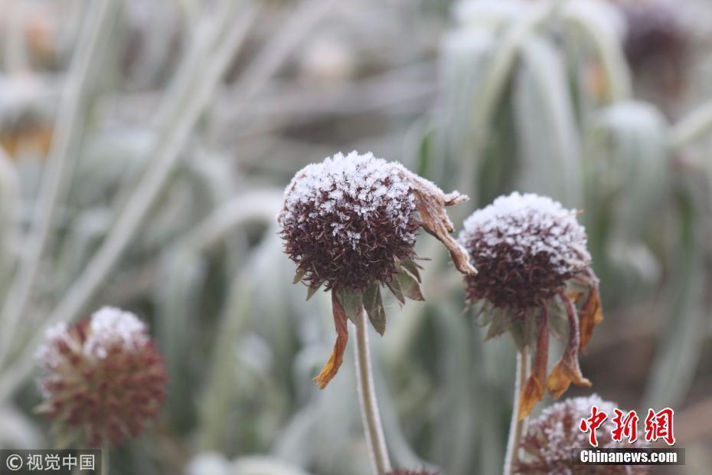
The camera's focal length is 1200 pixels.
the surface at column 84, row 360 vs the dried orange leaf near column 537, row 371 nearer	The dried orange leaf near column 537, row 371.
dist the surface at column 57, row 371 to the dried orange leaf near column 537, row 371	11 centimeters.
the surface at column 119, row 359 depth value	26 centimeters.
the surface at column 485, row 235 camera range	23 centimeters.
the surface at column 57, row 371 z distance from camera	26 centimeters.
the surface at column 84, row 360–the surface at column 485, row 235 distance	9 centimeters.
